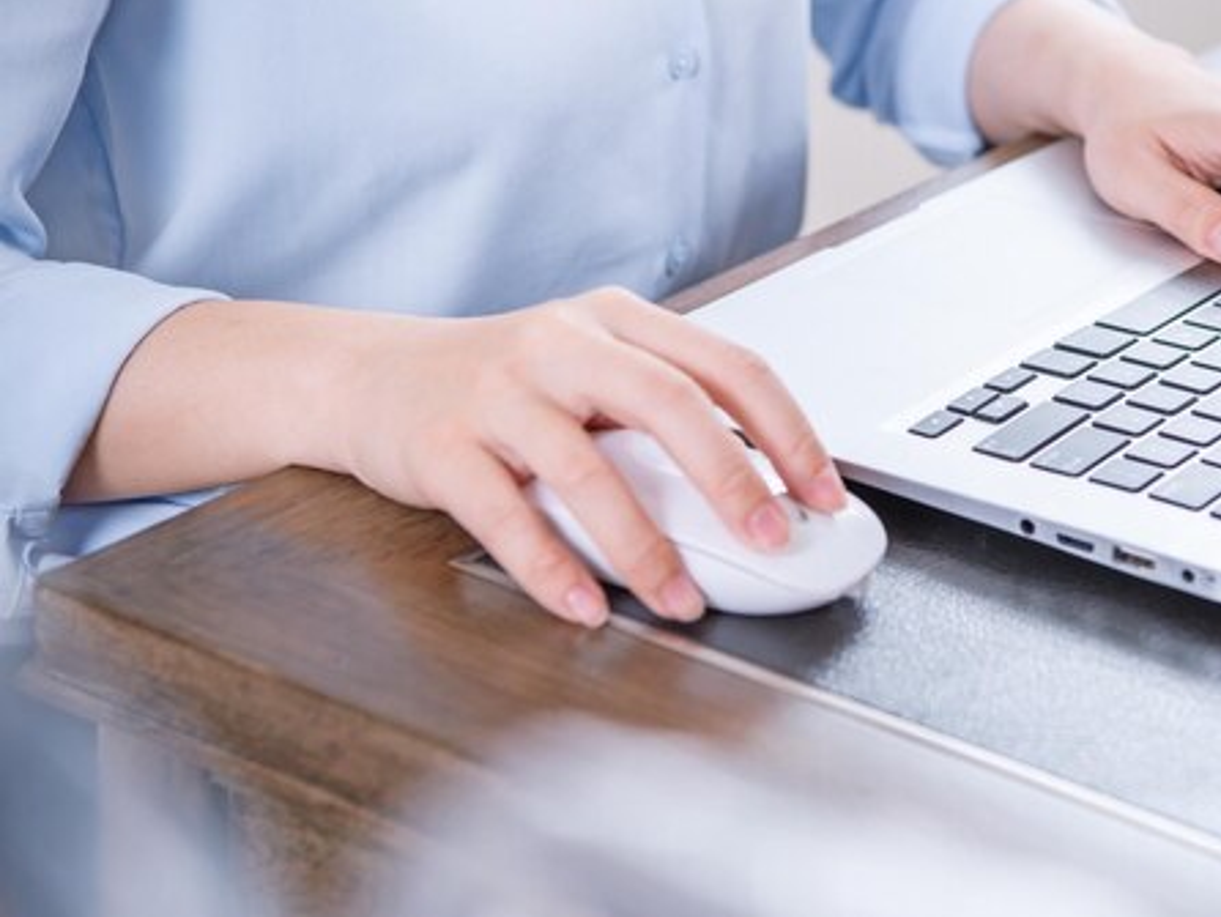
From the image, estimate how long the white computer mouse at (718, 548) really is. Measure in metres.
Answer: 0.101
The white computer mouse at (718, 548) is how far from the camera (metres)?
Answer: 1.000
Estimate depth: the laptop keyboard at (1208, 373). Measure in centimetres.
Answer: 112.9
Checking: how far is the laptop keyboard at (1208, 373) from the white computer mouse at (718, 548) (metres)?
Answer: 0.208
